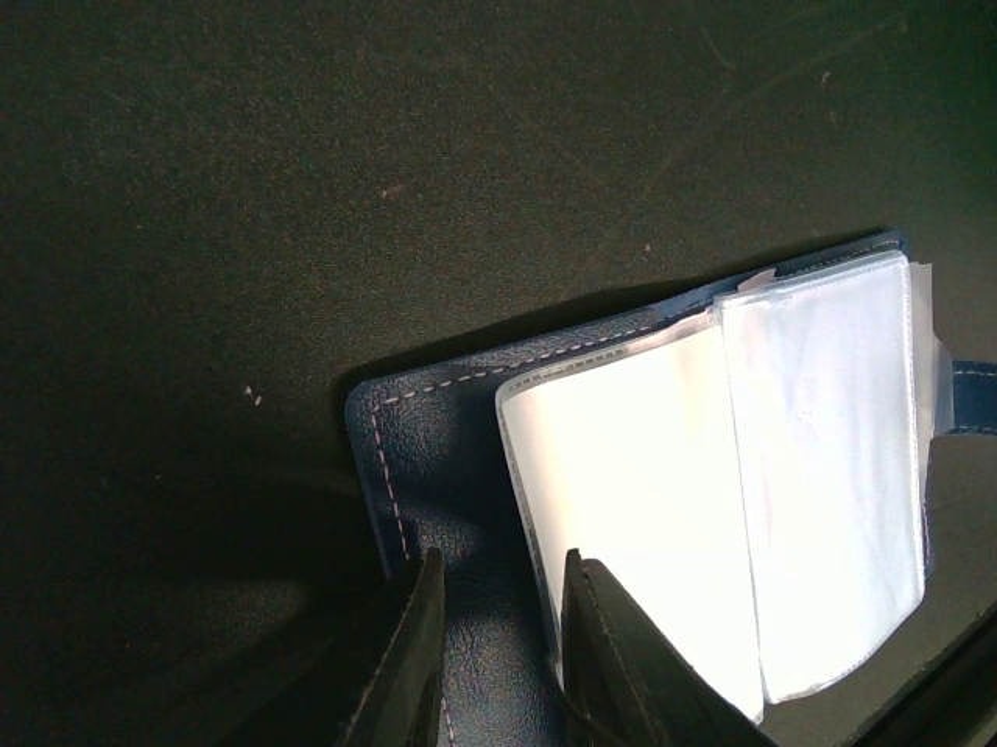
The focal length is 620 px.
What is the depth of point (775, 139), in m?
0.136
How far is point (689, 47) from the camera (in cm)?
12.1
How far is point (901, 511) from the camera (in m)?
0.158
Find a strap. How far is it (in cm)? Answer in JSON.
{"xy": [974, 380], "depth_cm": 16.8}
